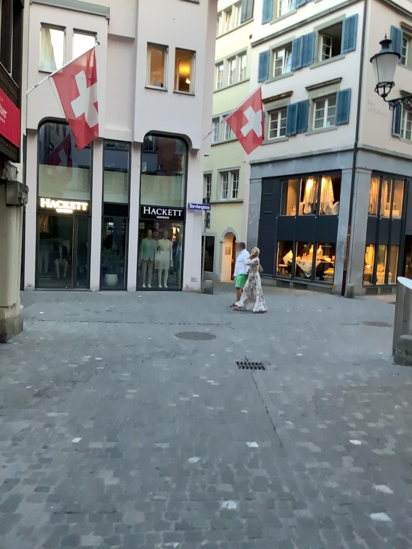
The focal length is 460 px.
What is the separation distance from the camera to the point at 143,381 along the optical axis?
16.3ft

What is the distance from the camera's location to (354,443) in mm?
3588

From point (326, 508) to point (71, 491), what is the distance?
1.47m

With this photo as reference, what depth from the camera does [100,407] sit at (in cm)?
409

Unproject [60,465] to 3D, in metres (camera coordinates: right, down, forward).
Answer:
(-0.93, 1.26, 2.92)

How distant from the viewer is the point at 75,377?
4.99m

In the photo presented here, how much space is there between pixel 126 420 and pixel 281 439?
128 centimetres

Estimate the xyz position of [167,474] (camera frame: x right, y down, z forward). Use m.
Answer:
(-0.24, 1.30, 2.89)

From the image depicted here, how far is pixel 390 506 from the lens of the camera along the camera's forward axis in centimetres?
266

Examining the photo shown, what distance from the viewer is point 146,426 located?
3699mm

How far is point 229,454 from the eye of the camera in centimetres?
326

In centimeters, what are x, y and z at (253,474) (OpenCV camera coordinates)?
(31, 134, 298)

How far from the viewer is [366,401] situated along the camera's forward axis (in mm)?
4703

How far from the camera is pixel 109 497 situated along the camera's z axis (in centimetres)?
257
